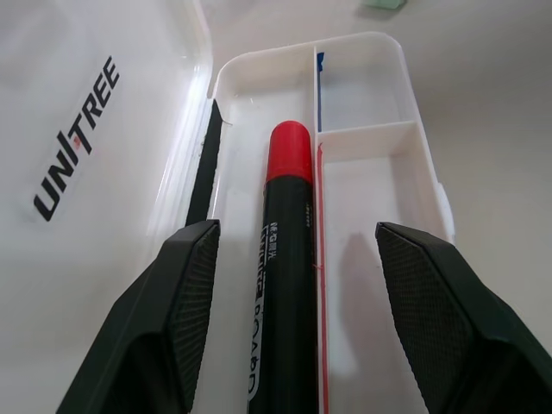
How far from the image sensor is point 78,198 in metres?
0.09

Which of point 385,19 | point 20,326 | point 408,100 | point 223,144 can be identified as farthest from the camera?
point 385,19

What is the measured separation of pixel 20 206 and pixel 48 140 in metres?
0.02

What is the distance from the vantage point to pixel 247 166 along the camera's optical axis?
147 millimetres

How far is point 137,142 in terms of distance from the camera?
0.367ft

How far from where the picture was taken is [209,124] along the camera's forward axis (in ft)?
0.48

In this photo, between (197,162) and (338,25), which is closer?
(197,162)

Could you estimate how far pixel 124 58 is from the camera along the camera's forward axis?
10.7 cm

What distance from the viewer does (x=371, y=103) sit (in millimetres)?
152

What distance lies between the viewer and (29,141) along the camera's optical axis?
0.238 feet

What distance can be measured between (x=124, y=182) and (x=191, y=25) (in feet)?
0.28

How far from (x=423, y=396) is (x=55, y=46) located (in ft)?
0.38

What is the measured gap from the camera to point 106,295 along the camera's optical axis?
0.293 ft

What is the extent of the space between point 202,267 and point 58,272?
3.3cm

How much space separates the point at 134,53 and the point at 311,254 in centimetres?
8.8

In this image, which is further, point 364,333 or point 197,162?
point 197,162

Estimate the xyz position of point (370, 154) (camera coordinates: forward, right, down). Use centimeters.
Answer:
(13.2, 3.7, -2.1)

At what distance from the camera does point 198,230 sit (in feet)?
0.34

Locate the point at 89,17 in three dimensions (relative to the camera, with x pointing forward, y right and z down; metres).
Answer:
(0.091, -0.050, -0.052)

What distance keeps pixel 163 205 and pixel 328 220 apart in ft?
0.19

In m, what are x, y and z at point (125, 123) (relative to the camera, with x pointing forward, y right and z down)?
(0.106, -0.047, -0.027)

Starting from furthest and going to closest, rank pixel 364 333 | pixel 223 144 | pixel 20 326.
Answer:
pixel 223 144, pixel 364 333, pixel 20 326

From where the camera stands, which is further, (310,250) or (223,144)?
(223,144)
